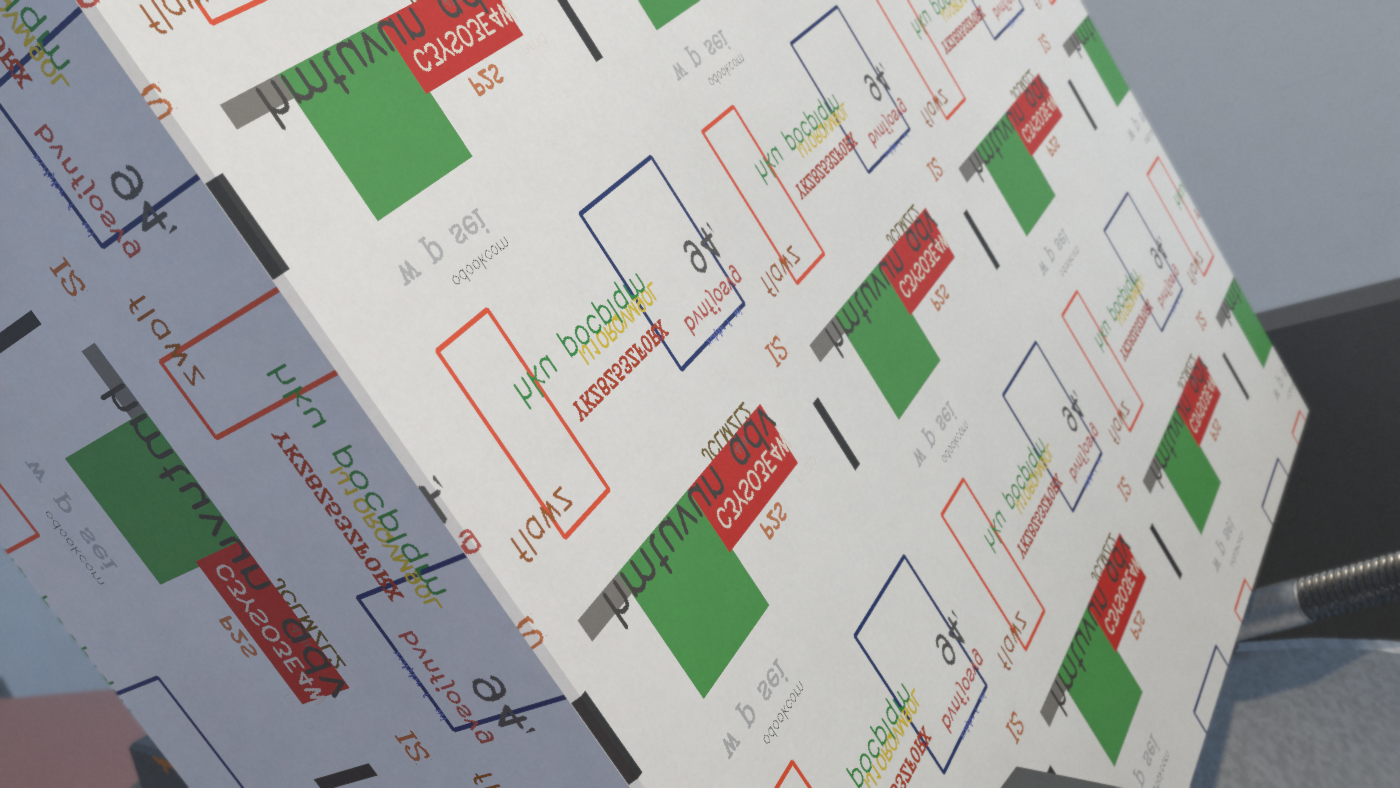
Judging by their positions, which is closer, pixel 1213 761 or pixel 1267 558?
pixel 1213 761

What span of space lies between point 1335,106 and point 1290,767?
0.335 m

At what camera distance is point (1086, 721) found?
218mm

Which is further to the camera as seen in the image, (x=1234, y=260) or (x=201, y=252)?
(x=1234, y=260)

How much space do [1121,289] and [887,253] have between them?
68 millimetres

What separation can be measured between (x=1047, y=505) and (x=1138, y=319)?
0.056 m

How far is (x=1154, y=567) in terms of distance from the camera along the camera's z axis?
9.71 inches

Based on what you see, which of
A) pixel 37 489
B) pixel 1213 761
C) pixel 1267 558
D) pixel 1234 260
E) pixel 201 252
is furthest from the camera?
pixel 1234 260

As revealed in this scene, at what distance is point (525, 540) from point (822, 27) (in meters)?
0.101

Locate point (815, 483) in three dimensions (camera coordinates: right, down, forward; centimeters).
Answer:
(1.3, 1.0, 19.0)

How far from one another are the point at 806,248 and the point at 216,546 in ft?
0.264

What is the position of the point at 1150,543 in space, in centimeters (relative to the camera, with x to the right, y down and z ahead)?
(6.8, 2.2, 24.8)

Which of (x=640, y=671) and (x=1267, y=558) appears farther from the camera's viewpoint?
(x=1267, y=558)

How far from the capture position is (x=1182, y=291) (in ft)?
0.947

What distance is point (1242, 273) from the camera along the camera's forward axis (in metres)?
0.599

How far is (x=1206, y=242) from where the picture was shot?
0.305 meters

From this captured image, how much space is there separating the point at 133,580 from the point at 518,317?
5.1 cm

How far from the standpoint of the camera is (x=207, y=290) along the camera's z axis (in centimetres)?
14.6

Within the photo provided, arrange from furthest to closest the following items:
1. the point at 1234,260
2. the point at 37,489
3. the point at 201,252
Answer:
the point at 1234,260 → the point at 37,489 → the point at 201,252

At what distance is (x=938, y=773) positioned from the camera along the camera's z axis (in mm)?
190

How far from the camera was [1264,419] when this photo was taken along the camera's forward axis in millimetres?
298

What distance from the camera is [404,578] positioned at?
154 millimetres

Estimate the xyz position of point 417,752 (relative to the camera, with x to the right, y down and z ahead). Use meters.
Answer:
(-0.028, 0.036, 0.166)
